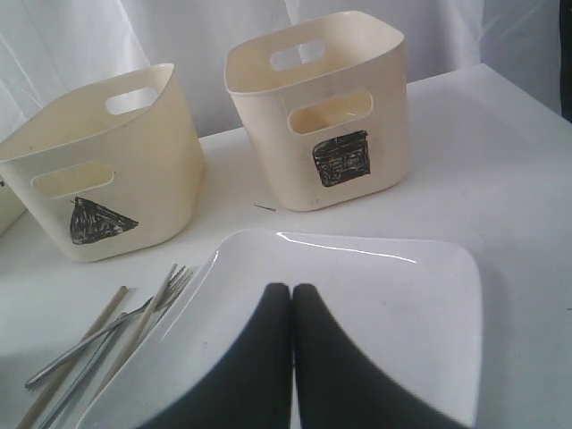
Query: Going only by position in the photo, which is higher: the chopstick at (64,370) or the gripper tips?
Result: The gripper tips are higher in the photo.
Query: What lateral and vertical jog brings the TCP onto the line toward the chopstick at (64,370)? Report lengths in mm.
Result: Move 164 millimeters to the left and 165 millimeters down.
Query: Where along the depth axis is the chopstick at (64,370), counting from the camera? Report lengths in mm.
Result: That's 333 millimeters.
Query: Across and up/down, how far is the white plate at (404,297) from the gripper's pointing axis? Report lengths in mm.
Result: In gripper coordinates, pointing the fingers straight at the white plate at (404,297) calls for a shift of 81 millimeters to the right and 95 millimeters down.
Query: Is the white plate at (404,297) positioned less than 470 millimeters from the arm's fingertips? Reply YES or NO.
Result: YES
